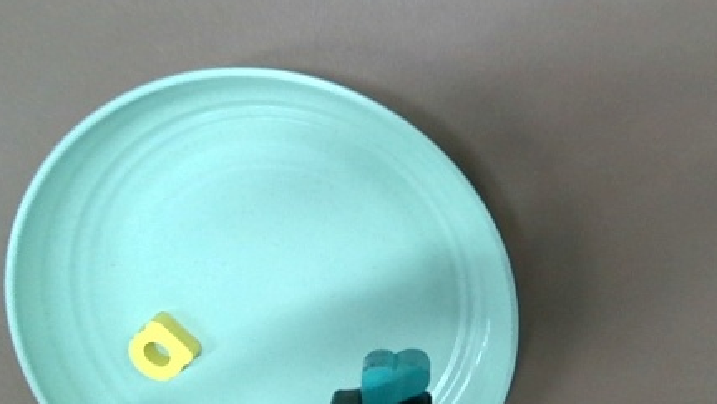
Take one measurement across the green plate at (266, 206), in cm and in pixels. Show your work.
Real span ~ 19.2 cm
Opposite edges: (9, 323), (497, 232)
Span in the image = sqrt((497 - 9)**2 + (323 - 232)**2) = 496 px
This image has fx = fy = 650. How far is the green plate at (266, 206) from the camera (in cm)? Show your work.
Distance = focal length * real span / span in the image = 650 * 19.2 / 496 = 25.2 cm
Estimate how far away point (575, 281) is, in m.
0.27
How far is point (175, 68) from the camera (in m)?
0.25
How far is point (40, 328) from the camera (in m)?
0.26
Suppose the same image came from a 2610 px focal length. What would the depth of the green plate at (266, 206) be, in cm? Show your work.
Distance = focal length * real span / span in the image = 2610 * 19.2 / 496 = 101.0 cm
